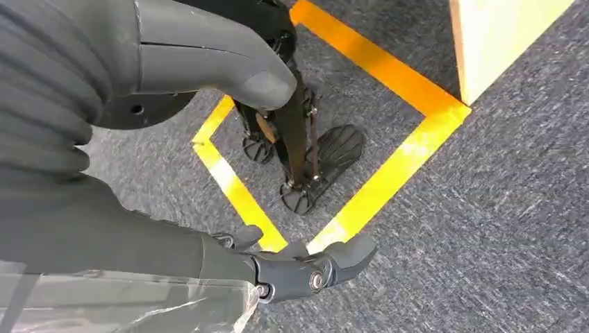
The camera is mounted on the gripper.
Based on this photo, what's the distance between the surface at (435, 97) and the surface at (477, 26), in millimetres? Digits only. 213
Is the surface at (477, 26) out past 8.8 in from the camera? Yep.
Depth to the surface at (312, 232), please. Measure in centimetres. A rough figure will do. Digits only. 65
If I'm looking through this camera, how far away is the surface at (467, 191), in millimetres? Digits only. 523
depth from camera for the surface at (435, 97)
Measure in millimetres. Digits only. 591
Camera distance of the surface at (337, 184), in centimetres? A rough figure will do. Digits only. 65
